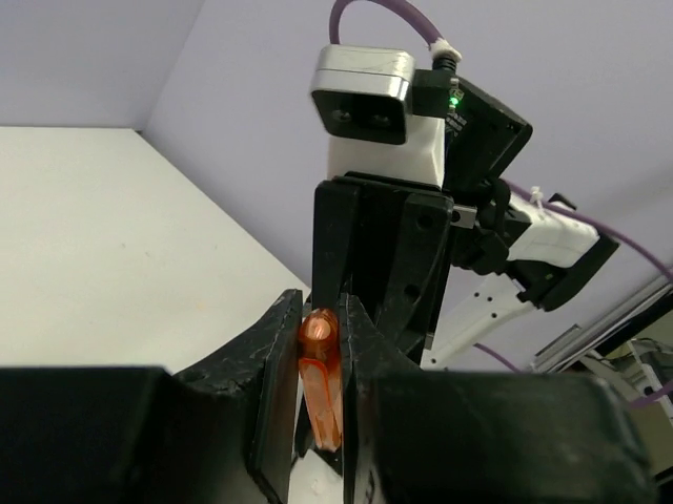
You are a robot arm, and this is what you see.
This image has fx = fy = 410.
Query: What's the distance from my viewpoint to the spot at pixel (298, 90), in millimetres? Return JSON.
Result: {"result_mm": 823}
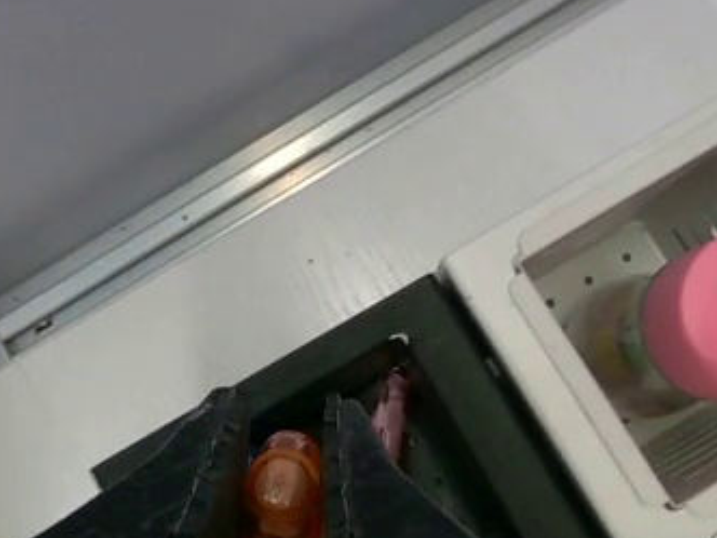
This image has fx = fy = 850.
Query: What's the distance from my viewpoint to the spot at pixel (212, 485), in millimetres? Return JSON.
Result: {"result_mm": 98}
